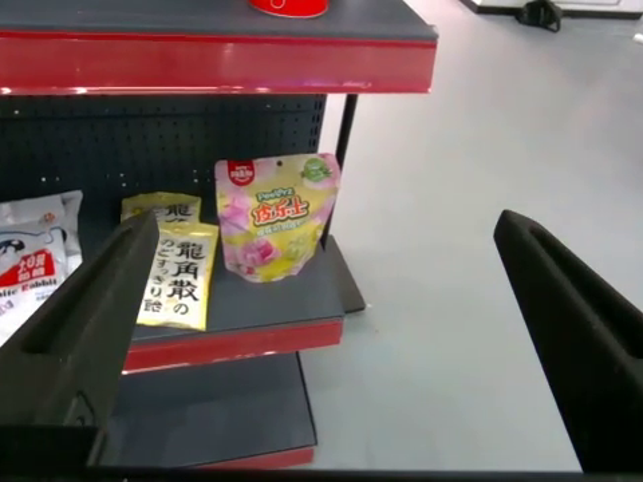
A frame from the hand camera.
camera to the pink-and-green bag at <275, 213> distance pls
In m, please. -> Roughly 0.62 m.
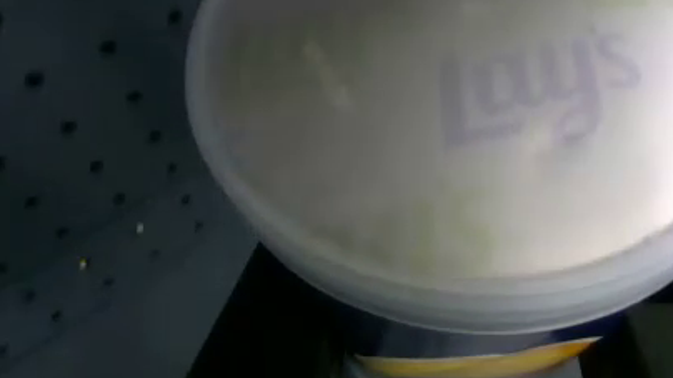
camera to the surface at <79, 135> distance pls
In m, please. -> Roughly 0.24 m.
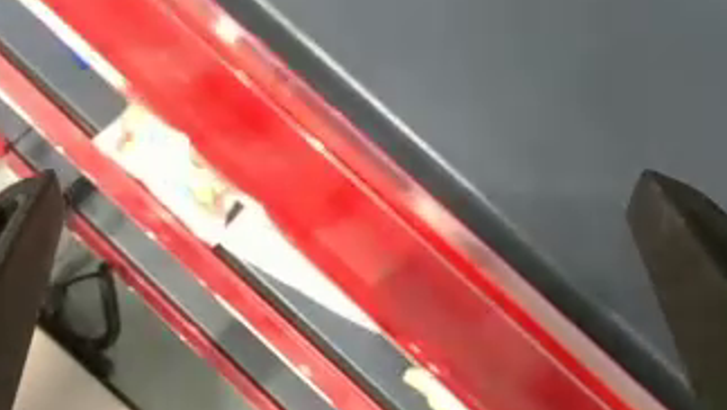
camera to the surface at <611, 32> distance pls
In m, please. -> Roughly 0.19 m.
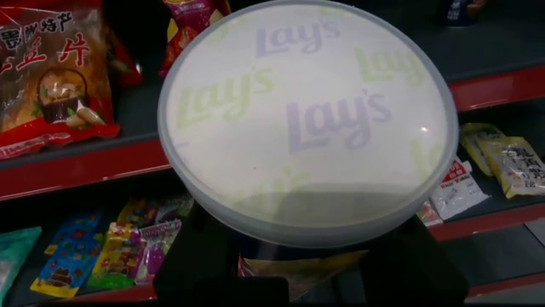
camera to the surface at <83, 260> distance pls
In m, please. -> Roughly 0.71 m.
